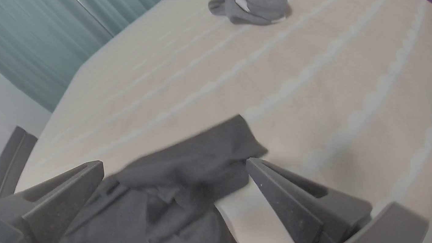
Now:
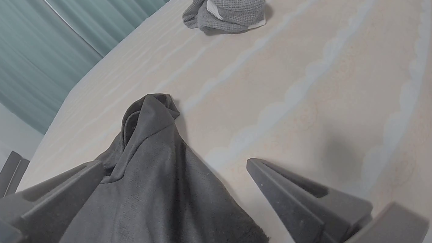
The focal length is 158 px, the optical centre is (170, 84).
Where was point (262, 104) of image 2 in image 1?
[283, 80]
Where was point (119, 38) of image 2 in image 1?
[130, 16]
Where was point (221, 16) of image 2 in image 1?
[249, 9]
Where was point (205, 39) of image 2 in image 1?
[233, 27]
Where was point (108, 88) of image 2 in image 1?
[131, 64]
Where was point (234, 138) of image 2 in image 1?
[264, 101]
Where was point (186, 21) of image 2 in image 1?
[212, 8]
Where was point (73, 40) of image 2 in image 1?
[83, 17]
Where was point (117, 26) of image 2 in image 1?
[128, 5]
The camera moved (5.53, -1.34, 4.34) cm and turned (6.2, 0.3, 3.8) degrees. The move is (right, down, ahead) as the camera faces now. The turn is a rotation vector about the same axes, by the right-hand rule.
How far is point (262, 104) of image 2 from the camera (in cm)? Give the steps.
Match in image 1: (283, 80)
Lens distortion: too large to triangulate
Depth by eye ≈ 11.9 cm
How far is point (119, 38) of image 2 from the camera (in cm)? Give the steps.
Match in image 1: (130, 16)
Lens distortion: too large to triangulate
Depth by eye ≈ 141.5 cm
